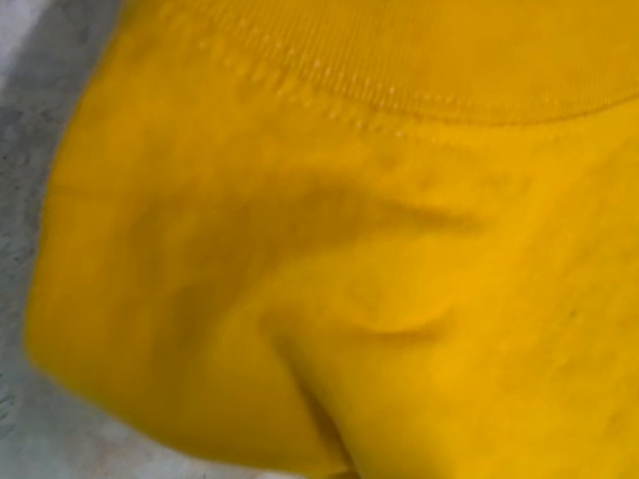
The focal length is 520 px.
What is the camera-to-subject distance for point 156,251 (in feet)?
0.323

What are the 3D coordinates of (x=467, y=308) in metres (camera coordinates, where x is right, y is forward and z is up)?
(0.030, 0.112, -0.014)

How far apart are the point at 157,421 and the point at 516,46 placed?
96 millimetres

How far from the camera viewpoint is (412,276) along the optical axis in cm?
10.4

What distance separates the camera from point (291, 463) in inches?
4.37

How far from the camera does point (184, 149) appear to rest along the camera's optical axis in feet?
0.314

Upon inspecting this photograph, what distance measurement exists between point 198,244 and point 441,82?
0.052 meters

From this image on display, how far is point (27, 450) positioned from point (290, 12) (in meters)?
0.103

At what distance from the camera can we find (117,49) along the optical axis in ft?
0.297

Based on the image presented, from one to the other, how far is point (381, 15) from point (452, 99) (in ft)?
0.061

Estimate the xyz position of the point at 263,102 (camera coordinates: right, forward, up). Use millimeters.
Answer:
(-10, 94, 23)

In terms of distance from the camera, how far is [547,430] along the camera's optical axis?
0.128 m

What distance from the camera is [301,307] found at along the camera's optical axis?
10.1cm

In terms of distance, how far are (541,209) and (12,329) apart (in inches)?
4.36

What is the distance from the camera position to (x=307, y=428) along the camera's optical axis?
0.109 meters

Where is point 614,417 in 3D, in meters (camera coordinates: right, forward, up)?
(0.069, 0.130, -0.040)

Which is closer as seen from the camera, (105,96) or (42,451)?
(105,96)

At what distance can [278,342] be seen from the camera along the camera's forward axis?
102 millimetres
